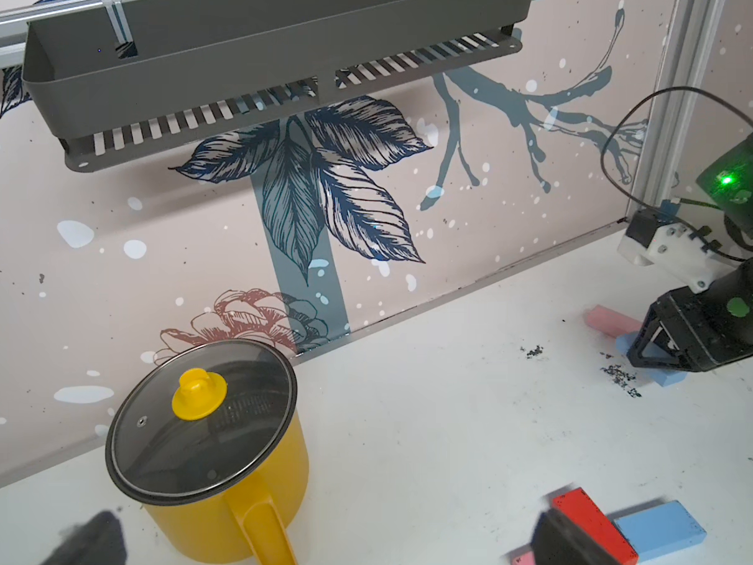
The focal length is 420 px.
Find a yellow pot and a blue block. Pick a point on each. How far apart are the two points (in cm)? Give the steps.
Yellow pot: pixel (205, 452), depth ~ 33.8 cm
Blue block: pixel (661, 530), depth ~ 34.1 cm
Offset across the image ~ 37.5 cm
Depth offset = 34.1 - 33.8 = 0.3 cm
Total distance = sqrt(offset across the image**2 + depth offset**2) = sqrt(37.5**2 + 0.3**2) = 37.5 cm
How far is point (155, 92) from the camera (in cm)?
28.4
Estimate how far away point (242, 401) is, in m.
0.372
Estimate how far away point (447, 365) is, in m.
0.538
